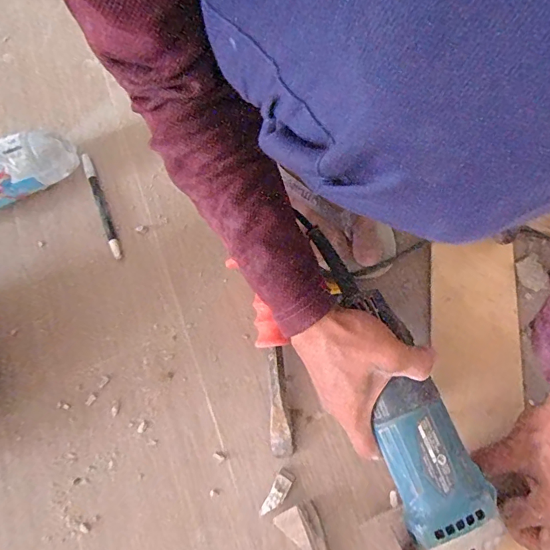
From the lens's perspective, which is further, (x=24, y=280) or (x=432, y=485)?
(x=24, y=280)

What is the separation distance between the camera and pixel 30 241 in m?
0.53

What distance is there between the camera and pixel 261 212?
327 mm

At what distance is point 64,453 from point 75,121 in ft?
1.29

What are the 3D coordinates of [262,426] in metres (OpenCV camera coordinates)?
(-0.010, 0.146, 0.446)

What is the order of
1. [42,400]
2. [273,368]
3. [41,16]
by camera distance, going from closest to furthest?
1. [273,368]
2. [42,400]
3. [41,16]

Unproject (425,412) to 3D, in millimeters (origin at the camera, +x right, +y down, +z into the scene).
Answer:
(116, 104, 336)

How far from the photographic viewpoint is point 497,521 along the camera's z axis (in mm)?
314

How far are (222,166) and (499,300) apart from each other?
31.8cm

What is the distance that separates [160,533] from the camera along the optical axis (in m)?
0.43

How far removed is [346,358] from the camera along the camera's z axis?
0.33m

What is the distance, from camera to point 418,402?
13.25 inches

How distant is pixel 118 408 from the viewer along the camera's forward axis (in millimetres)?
469

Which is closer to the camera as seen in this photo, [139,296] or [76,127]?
[139,296]

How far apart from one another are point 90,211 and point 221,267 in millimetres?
176

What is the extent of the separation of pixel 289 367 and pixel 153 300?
16.7 centimetres

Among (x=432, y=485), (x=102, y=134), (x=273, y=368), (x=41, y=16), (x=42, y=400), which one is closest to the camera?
(x=432, y=485)

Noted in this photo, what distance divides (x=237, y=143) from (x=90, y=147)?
0.32m

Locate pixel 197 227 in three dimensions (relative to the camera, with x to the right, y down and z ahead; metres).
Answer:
(-0.088, -0.057, 0.513)

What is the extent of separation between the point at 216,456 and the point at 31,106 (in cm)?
50.3

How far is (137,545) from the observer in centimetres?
43.3

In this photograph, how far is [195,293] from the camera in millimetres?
493

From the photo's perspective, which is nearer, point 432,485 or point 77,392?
point 432,485
